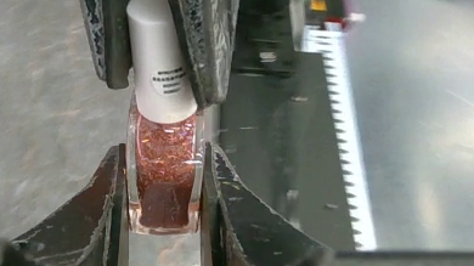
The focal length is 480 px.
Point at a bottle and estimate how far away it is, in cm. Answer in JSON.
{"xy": [165, 119], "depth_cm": 12.0}
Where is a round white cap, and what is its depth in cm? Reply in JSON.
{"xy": [163, 91], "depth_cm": 11.4}
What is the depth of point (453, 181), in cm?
42.9
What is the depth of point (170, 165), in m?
0.121
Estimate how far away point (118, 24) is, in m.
0.102
